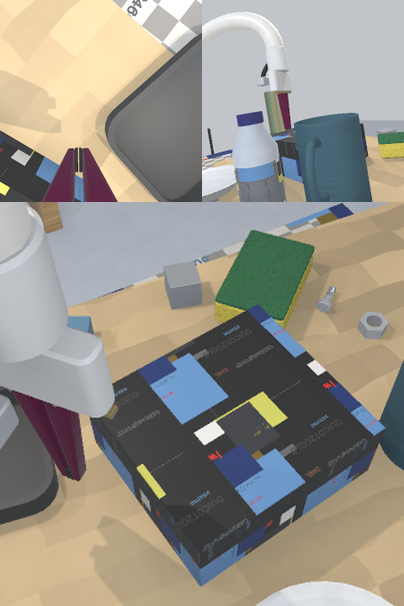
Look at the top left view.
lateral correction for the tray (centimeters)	right: 11.7
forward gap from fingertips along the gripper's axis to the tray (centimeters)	5.2
